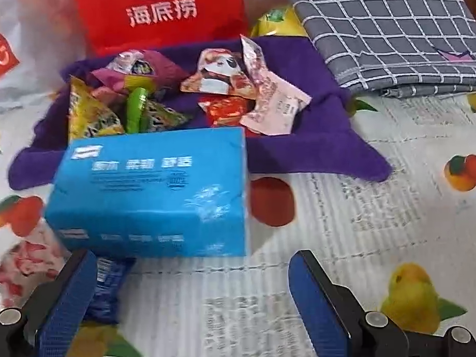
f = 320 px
[request] To carry something from the blue pack at column 165, row 193 over to the yellow packet at column 90, row 118, which direction in the camera image does the arm travel, right or left?
A. right
B. left
[reply] B. left
[request] Poking the yellow packet at column 90, row 118 so it moves away from the image's vertical centre line: right or left side?
A. left
B. right
[reply] B. right
[request] The blue pack at column 165, row 193 never gets reached by a sideways scan starting at the image centre if the scan goes which way, left or right?
A. left
B. right
[reply] B. right
[request] Cutting away the image from the bottom up, is the blue pack at column 165, row 193 gone before the yellow packet at column 90, row 118?
A. yes
B. no
[reply] A. yes
